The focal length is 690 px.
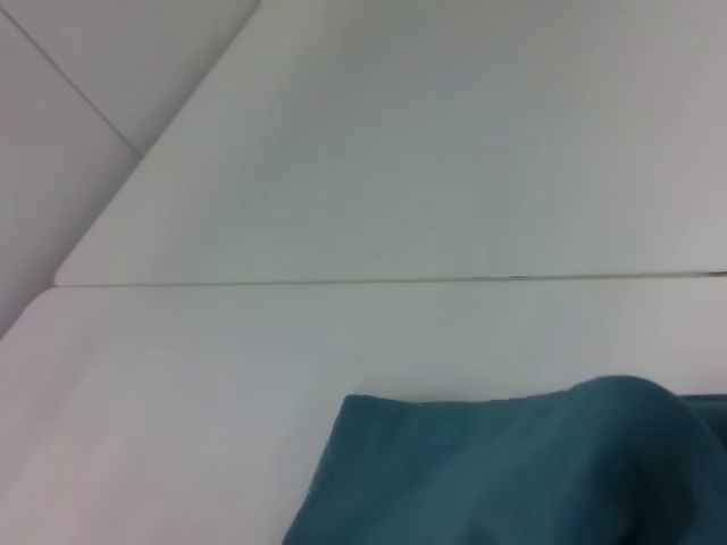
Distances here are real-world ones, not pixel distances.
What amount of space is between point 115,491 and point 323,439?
176 millimetres

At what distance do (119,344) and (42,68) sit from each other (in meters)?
0.405

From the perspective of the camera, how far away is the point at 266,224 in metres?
0.625

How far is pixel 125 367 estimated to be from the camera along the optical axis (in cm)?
59.1

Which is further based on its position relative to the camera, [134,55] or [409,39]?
[134,55]

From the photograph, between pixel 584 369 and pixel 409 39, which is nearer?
pixel 584 369

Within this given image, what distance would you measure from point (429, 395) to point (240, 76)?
66.1cm

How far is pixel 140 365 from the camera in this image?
0.580 m

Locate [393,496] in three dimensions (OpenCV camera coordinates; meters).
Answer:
(0.013, 0.115, 0.358)

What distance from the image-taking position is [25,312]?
2.574 feet

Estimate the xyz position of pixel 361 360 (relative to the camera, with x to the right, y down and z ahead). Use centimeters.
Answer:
(-0.5, 5.5, 43.9)

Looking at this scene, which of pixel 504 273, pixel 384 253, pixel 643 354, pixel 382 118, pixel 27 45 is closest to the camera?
pixel 643 354

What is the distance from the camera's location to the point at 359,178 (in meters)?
0.586

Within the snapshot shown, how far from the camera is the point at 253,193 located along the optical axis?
0.680m

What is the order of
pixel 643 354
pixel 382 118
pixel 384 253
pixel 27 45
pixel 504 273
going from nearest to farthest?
pixel 643 354 < pixel 504 273 < pixel 384 253 < pixel 382 118 < pixel 27 45

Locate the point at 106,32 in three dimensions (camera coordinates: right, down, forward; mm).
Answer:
(-336, -310, 886)

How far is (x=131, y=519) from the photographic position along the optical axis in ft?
1.507

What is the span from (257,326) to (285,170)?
0.204 metres

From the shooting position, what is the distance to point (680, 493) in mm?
278

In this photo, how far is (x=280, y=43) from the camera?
0.923 meters

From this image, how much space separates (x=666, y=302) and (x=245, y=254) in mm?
367

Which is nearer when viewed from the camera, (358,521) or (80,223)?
(358,521)

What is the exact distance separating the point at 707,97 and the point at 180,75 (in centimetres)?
74.7
